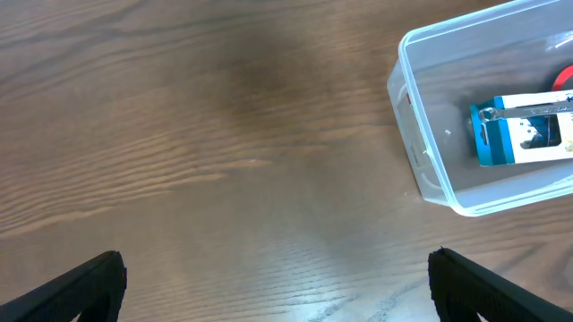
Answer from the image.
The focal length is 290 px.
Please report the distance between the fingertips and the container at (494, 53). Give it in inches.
Around 16.7 inches to the container at (494, 53).
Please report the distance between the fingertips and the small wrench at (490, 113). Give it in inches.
Around 13.3 inches to the small wrench at (490, 113).
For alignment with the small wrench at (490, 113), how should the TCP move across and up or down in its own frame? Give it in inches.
It's 9.0 inches right and 0.9 inches down.
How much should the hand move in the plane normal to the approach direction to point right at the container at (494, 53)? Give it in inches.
The gripper should go 10.5 inches right and 1.4 inches up.
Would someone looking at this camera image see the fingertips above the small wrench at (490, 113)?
No.
